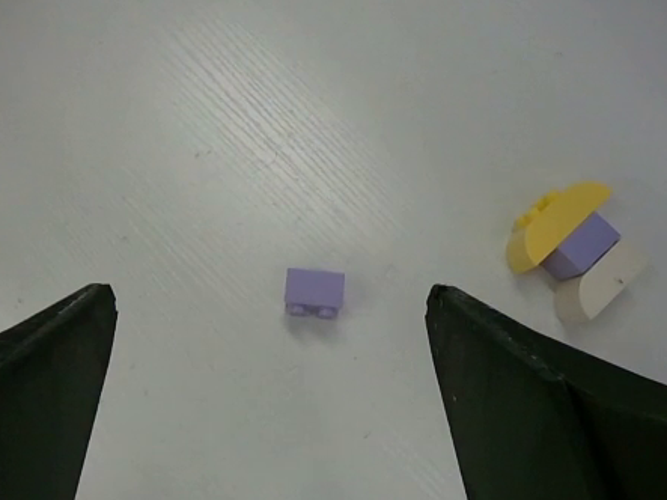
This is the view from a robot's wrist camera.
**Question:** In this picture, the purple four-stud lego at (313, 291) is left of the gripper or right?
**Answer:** Right.

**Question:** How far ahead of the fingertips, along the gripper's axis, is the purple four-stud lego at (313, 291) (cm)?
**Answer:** Roughly 9.6 centimeters.

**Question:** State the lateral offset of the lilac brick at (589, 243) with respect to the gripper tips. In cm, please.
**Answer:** Right: 17.4 centimeters.

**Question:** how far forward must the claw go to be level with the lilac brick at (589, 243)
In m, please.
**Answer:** Roughly 0.117 meters.

